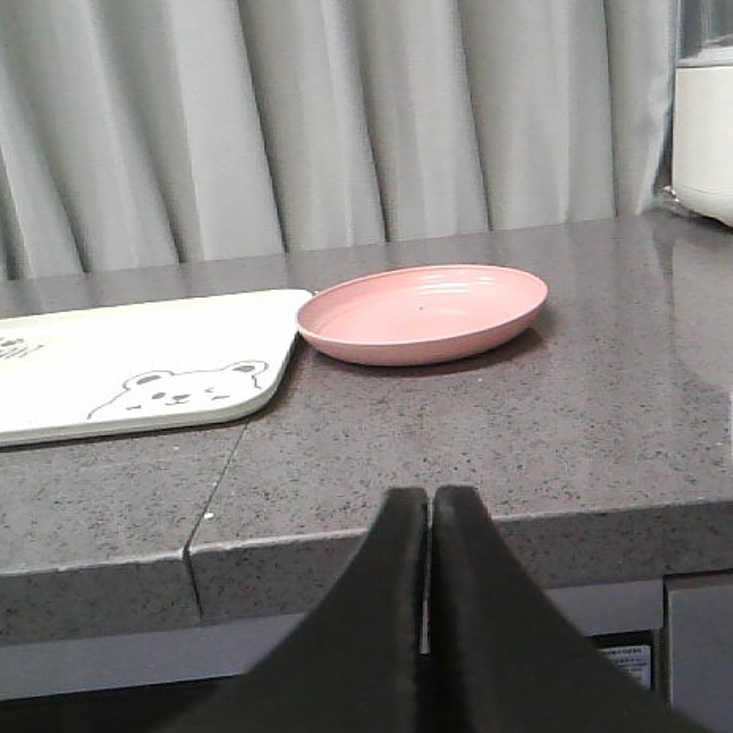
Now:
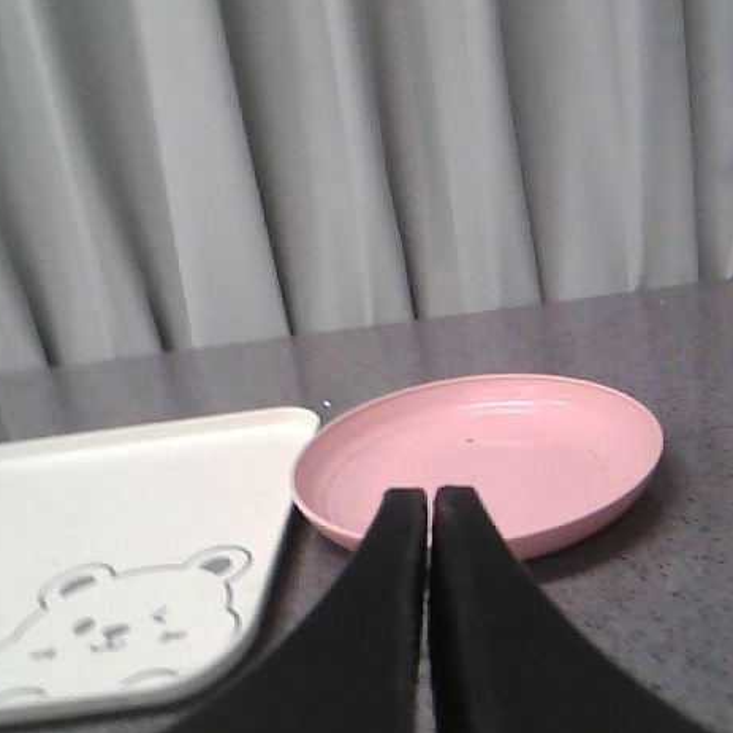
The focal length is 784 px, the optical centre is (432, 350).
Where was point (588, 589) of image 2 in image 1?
[486, 374]
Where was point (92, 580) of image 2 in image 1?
[158, 377]
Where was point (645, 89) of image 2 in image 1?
[573, 60]
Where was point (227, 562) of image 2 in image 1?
[251, 367]
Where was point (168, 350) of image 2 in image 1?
[184, 262]
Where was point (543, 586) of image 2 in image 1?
[459, 373]
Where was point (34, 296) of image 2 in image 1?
[73, 216]
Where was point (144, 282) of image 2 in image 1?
[166, 206]
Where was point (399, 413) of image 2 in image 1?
[370, 291]
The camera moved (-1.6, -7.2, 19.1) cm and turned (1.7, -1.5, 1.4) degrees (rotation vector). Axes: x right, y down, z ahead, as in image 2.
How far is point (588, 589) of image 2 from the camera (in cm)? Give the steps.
In image 1: (486, 374)
Lens distortion: small
Without the rotation = (486, 374) rotated by (-1.7, 1.5, -1.4) degrees = (508, 396)
Disparity in y = 396 − 589 = -193 px
Pixels from centre = 396 − 350 = 46 px
Depth = (focal length × move down − pixels from centre × move ahead) / disparity = (784 × (-7.2) − 46 × 19.1) / (-193) = (-5644.8 − 878.6) / (-193) = -6523.4 / (-193) = 33.8 cm
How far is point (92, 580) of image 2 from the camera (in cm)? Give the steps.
In image 1: (158, 377)
Lens distortion: small
Without the rotation = (158, 377) rotated by (-1.7, 1.5, -1.4) degrees = (181, 406)
Disparity in y = 406 − 580 = -174 px
Pixels from centre = 406 − 350 = 56 px
Depth = (focal length × move down − pixels from centre × move ahead) / disparity = (784 × (-7.2) − 56 × 19.1) / (-174) = (-5644.8 − 1069.6) / (-174) = -6714.4 / (-174) = 38.6 cm
